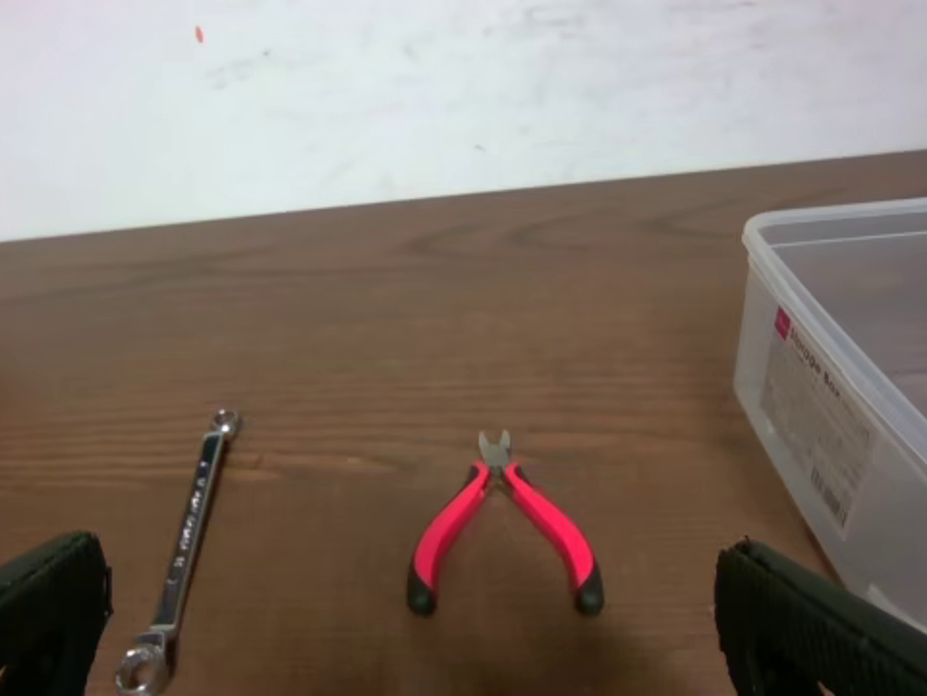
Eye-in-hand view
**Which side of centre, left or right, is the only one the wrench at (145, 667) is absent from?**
Right.

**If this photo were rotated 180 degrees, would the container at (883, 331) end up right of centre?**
No.

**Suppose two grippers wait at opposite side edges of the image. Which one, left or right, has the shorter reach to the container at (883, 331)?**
Right.

